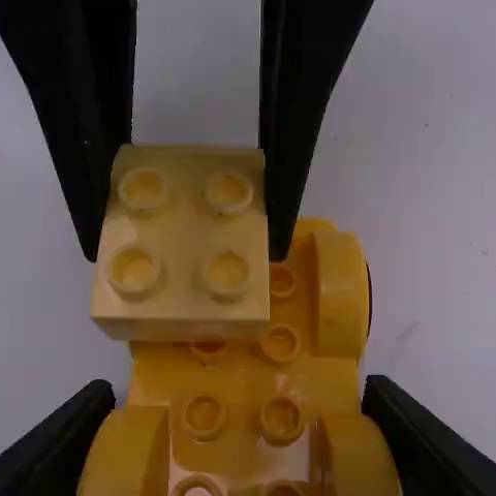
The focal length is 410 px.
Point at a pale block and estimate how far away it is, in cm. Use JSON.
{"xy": [183, 242], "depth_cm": 7.7}
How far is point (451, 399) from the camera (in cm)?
10.6
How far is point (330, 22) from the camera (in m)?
0.06
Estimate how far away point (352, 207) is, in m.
0.14
